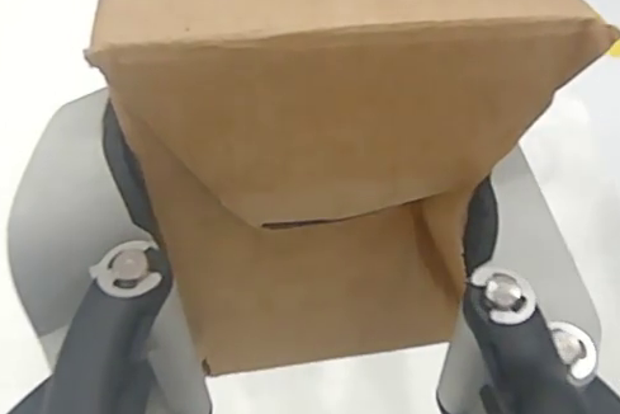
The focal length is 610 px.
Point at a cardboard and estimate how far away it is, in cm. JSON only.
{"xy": [320, 53], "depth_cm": 8.4}
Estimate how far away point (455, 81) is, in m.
0.091
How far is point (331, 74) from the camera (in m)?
0.087
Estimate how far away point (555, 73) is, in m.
0.092
